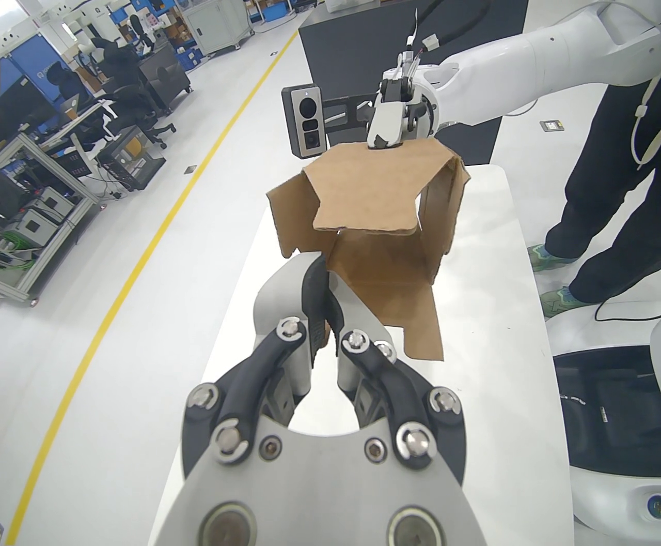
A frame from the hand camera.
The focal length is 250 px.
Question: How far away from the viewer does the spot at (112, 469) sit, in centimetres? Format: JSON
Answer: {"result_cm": 111.0}

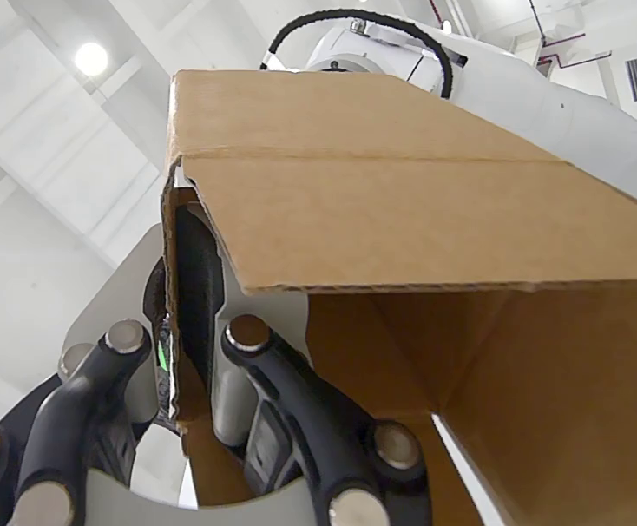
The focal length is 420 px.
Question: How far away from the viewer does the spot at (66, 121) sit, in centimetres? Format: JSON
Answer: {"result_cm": 313.0}

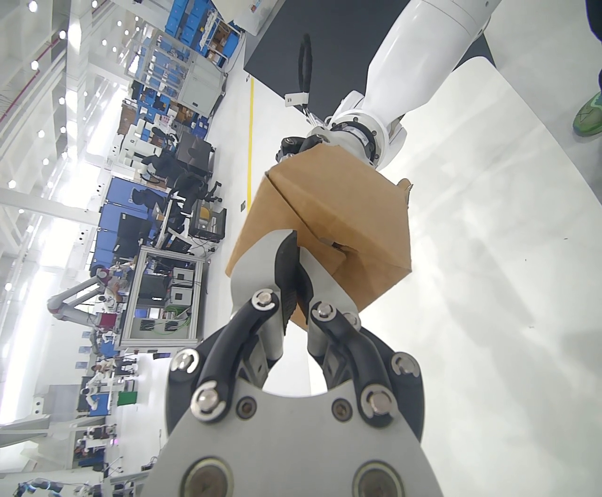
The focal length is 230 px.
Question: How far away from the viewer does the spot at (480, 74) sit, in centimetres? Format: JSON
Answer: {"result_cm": 39.2}

